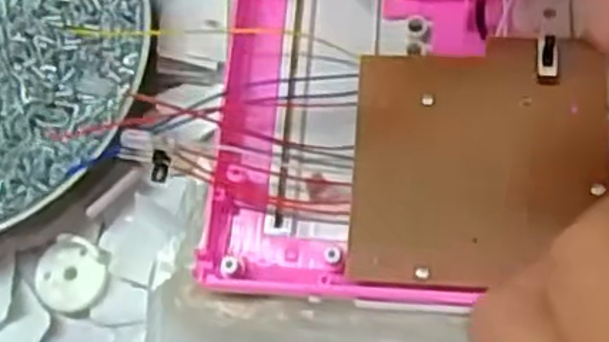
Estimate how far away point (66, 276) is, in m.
0.28
